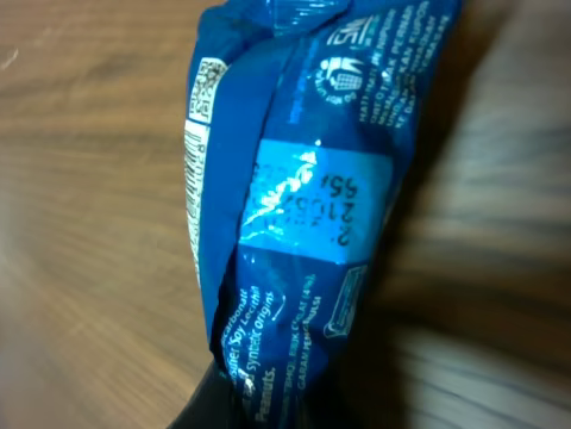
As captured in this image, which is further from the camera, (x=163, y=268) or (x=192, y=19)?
(x=163, y=268)

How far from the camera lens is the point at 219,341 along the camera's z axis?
7.3cm

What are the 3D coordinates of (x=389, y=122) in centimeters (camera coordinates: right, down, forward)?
(1.7, -1.5, 6.4)

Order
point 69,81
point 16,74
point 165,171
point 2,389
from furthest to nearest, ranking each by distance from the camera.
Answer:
point 2,389 → point 16,74 → point 69,81 → point 165,171

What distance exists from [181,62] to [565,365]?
4.80 inches

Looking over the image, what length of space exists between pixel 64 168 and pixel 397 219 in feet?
0.51

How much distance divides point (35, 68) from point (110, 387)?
0.16 metres

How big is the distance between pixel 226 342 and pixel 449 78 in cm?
6.7

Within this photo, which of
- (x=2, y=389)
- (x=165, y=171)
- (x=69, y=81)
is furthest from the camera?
(x=2, y=389)

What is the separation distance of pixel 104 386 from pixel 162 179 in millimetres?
141

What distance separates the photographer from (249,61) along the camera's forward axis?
0.222 ft

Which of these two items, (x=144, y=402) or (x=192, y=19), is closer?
(x=192, y=19)

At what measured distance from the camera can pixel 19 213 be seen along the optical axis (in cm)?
21.8

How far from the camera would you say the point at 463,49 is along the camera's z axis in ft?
0.24

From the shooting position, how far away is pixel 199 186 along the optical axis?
0.07 metres

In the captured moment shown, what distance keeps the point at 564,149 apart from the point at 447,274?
3.3 centimetres

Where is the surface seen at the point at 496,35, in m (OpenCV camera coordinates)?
(0.038, -0.032, 0.071)

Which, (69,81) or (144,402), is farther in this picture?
(144,402)

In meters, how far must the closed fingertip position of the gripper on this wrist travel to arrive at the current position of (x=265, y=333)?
0.03

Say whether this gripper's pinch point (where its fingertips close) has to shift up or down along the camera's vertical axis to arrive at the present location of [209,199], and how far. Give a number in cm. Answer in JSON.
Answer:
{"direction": "up", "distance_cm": 3.7}

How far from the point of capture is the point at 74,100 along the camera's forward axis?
0.15 m

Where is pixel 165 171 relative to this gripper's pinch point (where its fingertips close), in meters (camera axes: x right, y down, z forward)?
(-0.037, -0.050, 0.038)

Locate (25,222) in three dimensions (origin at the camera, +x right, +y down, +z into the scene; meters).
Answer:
(-0.151, 0.005, 0.216)

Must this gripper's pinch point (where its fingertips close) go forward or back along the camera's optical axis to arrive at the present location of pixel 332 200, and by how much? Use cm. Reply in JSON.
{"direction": "back", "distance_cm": 3.2}

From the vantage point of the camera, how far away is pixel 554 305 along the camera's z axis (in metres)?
0.08

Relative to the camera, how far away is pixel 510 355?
8.4 cm

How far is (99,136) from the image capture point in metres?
0.15
